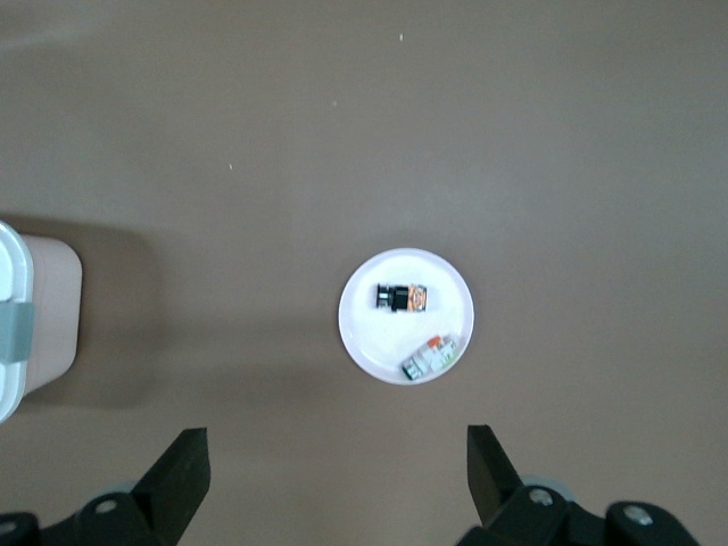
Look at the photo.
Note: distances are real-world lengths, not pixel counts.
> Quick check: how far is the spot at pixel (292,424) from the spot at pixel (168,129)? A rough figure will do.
Just about 45cm.
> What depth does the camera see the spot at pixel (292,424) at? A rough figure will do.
It's 62cm away.
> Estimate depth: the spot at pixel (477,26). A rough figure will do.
60cm, roughly.
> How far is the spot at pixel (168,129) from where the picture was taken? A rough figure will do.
The spot at pixel (168,129) sits about 60cm away.
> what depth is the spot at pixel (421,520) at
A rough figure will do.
Approximately 63cm.
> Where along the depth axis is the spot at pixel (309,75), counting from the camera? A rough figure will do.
60cm.
